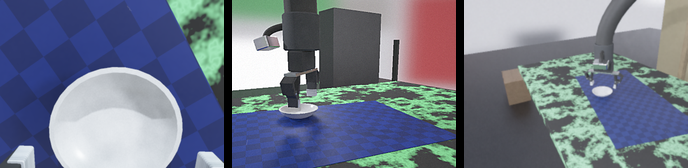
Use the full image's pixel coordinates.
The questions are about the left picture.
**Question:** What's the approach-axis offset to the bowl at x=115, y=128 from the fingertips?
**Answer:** about 3.1 cm

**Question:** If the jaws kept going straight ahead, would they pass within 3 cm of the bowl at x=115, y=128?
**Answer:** yes

